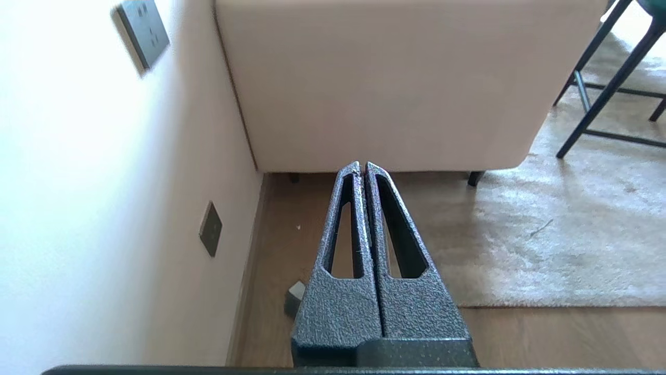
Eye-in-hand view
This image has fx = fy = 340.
Please identify which of pixel <640, 100> and pixel <522, 241> is nearest the camera. Pixel <522, 241>
distance from camera to pixel <593, 228>, in mm? About 1093mm
Out of pixel <394, 108> and pixel <147, 156>, which is closer in? Pixel <147, 156>
From this vantage point, how far off is pixel <459, 277>, in mm? About 992mm
What's the z-distance of pixel <575, 190> from the camera, in mm? About 1196mm
How far is pixel <459, 277> from pixel <575, 190>, in mm? About 591mm
